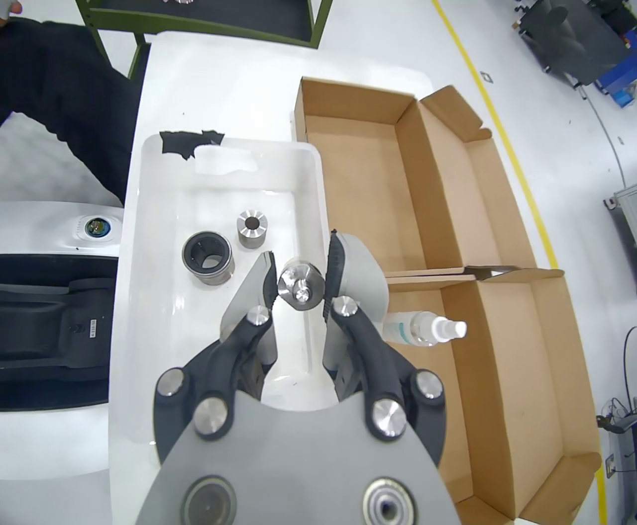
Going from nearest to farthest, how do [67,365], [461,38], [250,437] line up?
[250,437], [67,365], [461,38]

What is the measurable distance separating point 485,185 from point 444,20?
252.1 cm

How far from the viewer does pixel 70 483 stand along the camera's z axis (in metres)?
0.402

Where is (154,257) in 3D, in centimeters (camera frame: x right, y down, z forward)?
(-18.8, 0.4, 28.5)

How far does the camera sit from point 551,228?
4.928 ft

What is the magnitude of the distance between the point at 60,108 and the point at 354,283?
598mm

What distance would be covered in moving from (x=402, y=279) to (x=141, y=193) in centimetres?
31.7

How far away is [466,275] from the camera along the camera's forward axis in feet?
1.066

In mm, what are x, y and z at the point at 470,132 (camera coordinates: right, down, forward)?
(348, -264, 493)

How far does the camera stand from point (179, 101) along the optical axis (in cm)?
37.7

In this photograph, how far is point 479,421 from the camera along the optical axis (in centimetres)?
31.7

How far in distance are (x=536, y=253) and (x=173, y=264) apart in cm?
193.5

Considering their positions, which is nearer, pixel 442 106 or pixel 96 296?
pixel 442 106

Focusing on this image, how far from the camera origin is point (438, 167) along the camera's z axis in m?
0.370

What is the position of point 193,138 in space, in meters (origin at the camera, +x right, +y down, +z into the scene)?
(-0.128, -0.127, 0.258)

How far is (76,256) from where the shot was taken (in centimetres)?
48.5

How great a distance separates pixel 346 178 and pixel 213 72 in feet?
0.992

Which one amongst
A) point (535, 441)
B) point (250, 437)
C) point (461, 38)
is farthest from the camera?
point (461, 38)

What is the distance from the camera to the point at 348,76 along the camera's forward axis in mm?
475

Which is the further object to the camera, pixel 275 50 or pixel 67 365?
pixel 67 365

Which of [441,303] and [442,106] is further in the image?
[442,106]

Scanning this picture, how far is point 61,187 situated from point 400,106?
3.739 feet

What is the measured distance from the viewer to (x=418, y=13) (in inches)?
71.78
